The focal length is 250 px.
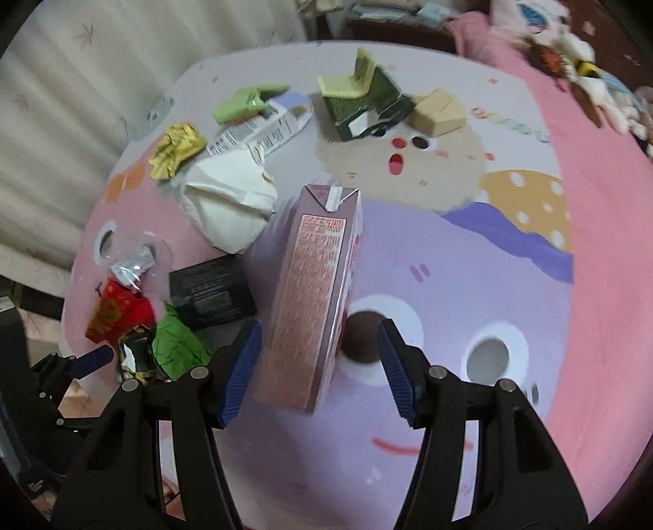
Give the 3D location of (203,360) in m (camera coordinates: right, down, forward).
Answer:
(-0.098, 0.078, 0.178)

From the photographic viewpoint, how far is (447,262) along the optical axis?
192 mm

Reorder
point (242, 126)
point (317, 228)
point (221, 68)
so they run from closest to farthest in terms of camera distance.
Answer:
point (317, 228), point (242, 126), point (221, 68)

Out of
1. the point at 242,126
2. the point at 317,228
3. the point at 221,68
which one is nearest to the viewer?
the point at 317,228

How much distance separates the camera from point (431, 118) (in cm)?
21.0

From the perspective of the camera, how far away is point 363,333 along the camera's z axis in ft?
0.619

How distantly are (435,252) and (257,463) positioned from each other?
0.809ft

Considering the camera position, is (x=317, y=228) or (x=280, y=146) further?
(x=280, y=146)

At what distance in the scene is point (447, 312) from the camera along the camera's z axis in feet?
0.596

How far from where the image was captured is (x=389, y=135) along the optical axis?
234 millimetres

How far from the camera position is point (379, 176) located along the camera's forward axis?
0.730 feet

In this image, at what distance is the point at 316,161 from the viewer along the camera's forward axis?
239 mm

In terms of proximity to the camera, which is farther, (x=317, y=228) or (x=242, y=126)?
(x=242, y=126)

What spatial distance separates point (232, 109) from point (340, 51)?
0.766ft

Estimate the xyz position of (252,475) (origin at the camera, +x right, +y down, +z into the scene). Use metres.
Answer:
(-0.065, 0.197, 0.166)

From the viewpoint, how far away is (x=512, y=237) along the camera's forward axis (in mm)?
186

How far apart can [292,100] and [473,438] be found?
37.7 cm

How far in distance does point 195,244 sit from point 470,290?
26.5cm

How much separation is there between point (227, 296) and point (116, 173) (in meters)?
0.386

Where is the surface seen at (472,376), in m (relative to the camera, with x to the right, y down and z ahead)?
(0.121, 0.091, 0.164)

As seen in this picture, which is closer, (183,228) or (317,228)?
(317,228)

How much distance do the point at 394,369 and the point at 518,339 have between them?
16.2 cm

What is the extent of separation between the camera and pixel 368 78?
0.218m
